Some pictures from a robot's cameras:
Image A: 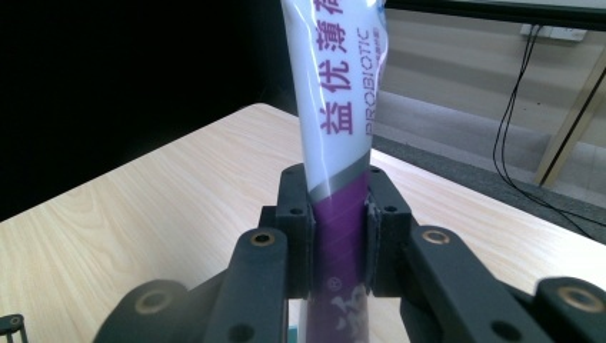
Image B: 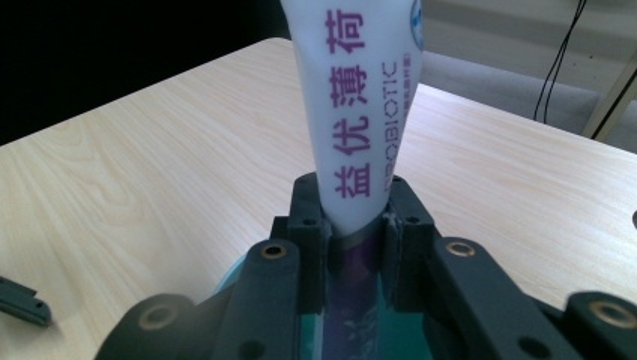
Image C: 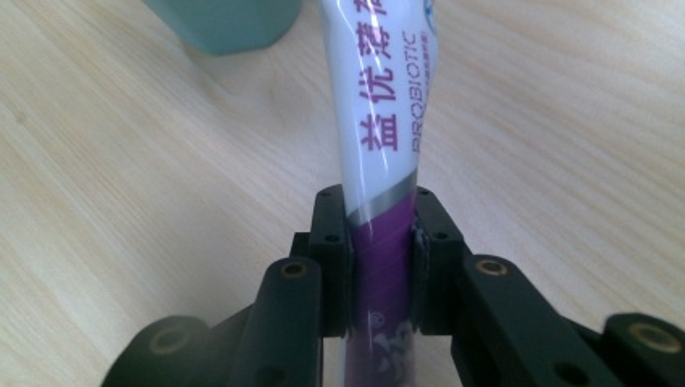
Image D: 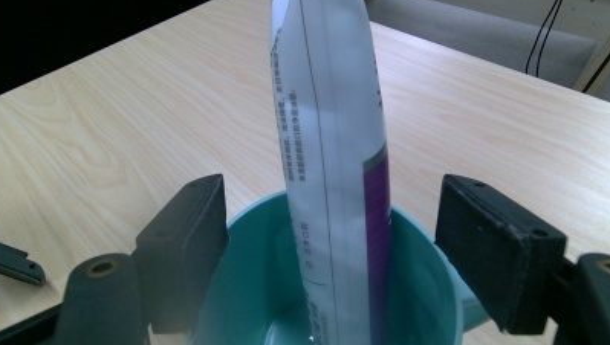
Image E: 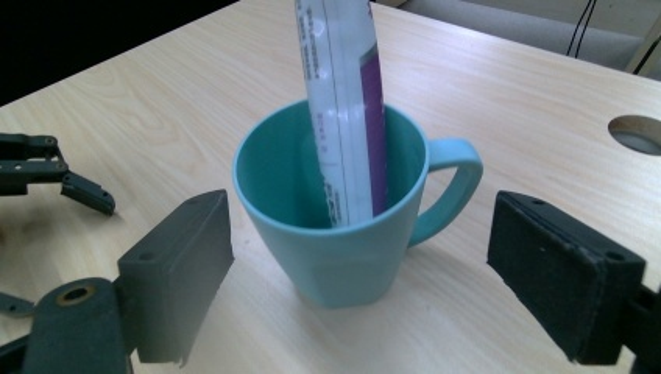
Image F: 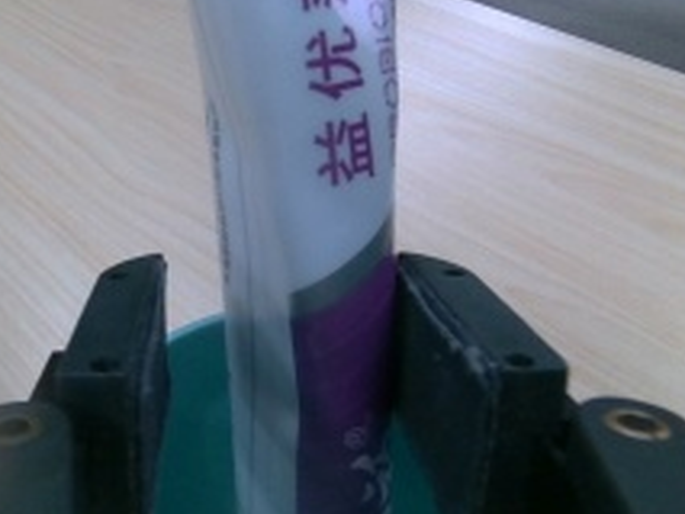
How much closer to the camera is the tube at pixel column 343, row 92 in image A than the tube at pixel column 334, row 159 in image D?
0.029 m
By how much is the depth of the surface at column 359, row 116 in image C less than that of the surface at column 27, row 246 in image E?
0.185 m
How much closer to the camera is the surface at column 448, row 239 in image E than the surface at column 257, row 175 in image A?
0.216 m
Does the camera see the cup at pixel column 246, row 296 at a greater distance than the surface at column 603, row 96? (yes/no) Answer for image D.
no
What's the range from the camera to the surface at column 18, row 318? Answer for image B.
0.219 m
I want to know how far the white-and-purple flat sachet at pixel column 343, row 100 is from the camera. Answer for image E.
0.159 m
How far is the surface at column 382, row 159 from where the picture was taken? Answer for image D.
0.109 m
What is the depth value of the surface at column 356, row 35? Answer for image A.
0.077 m
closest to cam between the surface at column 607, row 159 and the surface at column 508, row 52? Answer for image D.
the surface at column 607, row 159
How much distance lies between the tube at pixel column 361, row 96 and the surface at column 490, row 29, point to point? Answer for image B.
1.430 m
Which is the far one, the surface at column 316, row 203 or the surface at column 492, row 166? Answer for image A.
the surface at column 492, row 166
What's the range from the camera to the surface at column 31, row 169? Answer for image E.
0.238 m
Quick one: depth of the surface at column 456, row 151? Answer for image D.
0.277 m
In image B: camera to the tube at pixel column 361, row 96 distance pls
0.071 m
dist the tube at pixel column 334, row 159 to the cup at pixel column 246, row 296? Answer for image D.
0.081 m
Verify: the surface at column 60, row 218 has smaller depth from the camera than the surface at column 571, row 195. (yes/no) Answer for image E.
no
